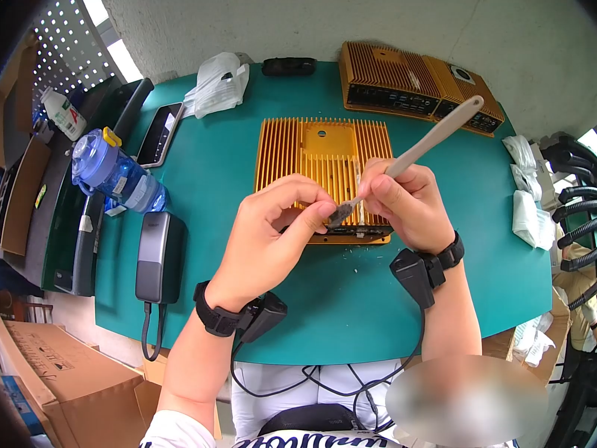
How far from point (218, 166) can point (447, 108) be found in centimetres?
45.1

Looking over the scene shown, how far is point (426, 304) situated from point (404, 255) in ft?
0.214

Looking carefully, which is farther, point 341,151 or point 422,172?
point 341,151

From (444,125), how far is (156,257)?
0.355 metres

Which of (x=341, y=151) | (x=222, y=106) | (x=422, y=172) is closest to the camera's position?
(x=422, y=172)

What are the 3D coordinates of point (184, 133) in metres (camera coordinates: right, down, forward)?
(-0.226, -0.177, 0.386)

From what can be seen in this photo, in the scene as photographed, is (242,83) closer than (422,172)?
No

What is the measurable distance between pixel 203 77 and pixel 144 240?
339 mm

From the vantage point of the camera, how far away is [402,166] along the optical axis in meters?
0.167

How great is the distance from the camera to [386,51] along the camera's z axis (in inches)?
14.42

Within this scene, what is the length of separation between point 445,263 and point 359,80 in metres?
0.320

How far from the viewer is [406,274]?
202 millimetres

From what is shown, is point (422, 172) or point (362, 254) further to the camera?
point (362, 254)

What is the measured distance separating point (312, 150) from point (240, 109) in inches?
8.21

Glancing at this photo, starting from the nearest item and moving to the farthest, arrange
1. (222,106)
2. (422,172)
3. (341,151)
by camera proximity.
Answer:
(422,172), (341,151), (222,106)

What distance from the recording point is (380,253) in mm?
308

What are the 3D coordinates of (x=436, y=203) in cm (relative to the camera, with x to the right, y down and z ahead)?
(12.9, -2.0, 18.8)

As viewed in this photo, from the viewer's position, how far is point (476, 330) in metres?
0.207

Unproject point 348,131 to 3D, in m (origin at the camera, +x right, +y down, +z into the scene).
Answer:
(0.069, -0.132, 0.302)

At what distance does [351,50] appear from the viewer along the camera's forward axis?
13.90 inches

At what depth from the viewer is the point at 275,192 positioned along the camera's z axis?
0.610 ft

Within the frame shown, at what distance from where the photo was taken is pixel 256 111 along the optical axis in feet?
1.293

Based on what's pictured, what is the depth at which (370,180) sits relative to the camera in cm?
17.3
